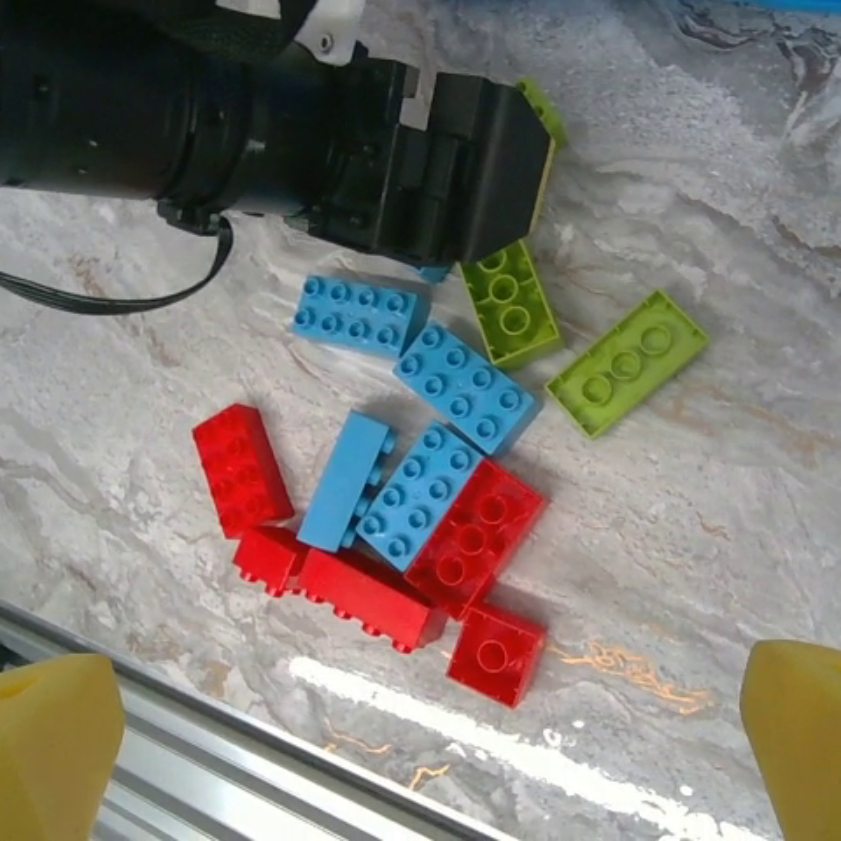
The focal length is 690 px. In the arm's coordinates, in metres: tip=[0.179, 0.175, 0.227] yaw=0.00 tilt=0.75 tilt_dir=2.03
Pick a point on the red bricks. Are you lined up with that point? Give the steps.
Red bricks: pixel (477, 535)
Spot straight below the gripper: (625, 602)
Gap right in the image ~ -0.058 m
Gap up in the image ~ 0.029 m
Image right, in the arm's axes = (cos(yaw), sin(yaw)) = (cos(0.00), sin(0.00)) = (1.000, 0.000)
Image up, in the arm's axes = (-sin(yaw), cos(yaw)) = (0.000, 1.000)
Move = gap right * image right + gap up * image up = -0.058 * (1.000, 0.000) + 0.029 * (0.000, 1.000) = (-0.058, 0.029) m
Target = tip + move = (0.179, 0.175) + (-0.058, 0.029) = (0.121, 0.204) m
Length of the move = sqrt((-0.058)**2 + 0.029**2) = 0.065 m
Lined up (within 0.02 m)? 0.065 >= 0.02, so no
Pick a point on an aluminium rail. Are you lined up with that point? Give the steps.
Aluminium rail: pixel (228, 789)
Spot straight below the gripper: (625, 602)
Gap right in the image ~ -0.203 m
Gap up in the image ~ -0.093 m
Image right, in the arm's axes = (cos(yaw), sin(yaw)) = (cos(0.00), sin(0.00)) = (1.000, 0.000)
Image up, in the arm's axes = (-sin(yaw), cos(yaw)) = (0.000, 1.000)
Move = gap right * image right + gap up * image up = -0.203 * (1.000, 0.000) + (-0.093) * (0.000, 1.000) = (-0.203, -0.093) m
Target = tip + move = (0.179, 0.175) + (-0.203, -0.093) = (-0.024, 0.082) m
Length of the move = sqrt((-0.203)**2 + (-0.093)**2) = 0.223 m
Lined up (within 0.02 m)? 0.223 >= 0.02, so no
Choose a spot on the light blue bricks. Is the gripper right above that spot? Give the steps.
Light blue bricks: pixel (465, 386)
Spot straight below the gripper: (625, 602)
Gap right in the image ~ -0.061 m
Gap up in the image ~ 0.096 m
Image right, in the arm's axes = (cos(yaw), sin(yaw)) = (cos(0.00), sin(0.00)) = (1.000, 0.000)
Image up, in the arm's axes = (-sin(yaw), cos(yaw)) = (0.000, 1.000)
Move = gap right * image right + gap up * image up = -0.061 * (1.000, 0.000) + 0.096 * (0.000, 1.000) = (-0.061, 0.096) m
Target = tip + move = (0.179, 0.175) + (-0.061, 0.096) = (0.118, 0.271) m
Length of the move = sqrt((-0.061)**2 + 0.096**2) = 0.114 m
Lined up (within 0.02 m)? 0.114 >= 0.02, so no
